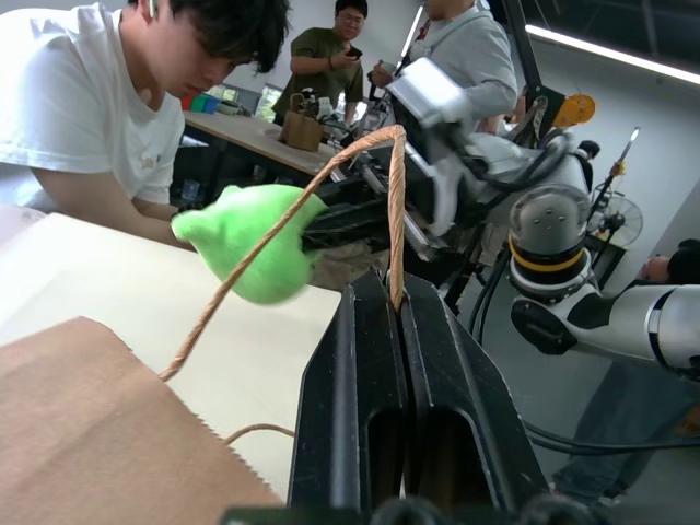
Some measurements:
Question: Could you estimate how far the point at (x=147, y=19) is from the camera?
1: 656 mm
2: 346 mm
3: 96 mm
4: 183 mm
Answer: 1

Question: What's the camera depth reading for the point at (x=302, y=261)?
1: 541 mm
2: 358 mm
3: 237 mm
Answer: 3

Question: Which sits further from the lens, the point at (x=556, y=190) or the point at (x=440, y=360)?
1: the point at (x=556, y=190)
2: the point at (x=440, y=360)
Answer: 1

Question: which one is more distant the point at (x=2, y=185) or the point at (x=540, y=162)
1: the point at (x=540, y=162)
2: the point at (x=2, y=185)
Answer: 2

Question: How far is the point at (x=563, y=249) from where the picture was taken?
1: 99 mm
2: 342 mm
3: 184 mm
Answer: 2

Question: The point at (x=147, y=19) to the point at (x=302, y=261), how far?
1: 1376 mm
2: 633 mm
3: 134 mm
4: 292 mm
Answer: 2

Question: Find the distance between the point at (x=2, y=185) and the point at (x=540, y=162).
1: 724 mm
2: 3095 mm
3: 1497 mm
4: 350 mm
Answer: 1

